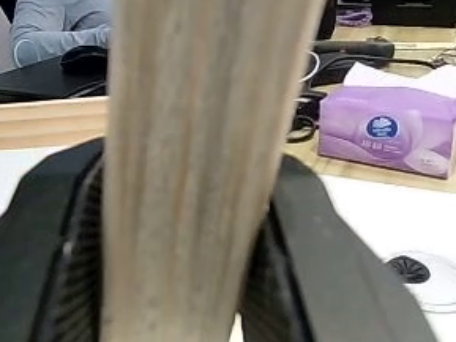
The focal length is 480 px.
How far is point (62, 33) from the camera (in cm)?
90.1
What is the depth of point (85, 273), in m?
0.068
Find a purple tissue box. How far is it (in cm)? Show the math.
Location: (395, 128)
Opposite edges: (391, 167), (394, 88)
Apparent size = √((394 - 391)² + (167 - 88)²) = 79 px
Real size ≈ 6.9 cm
Depth = focal length × real size / apparent size = 480 × 6.9 / 79 = 41.9 cm
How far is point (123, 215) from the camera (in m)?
0.068
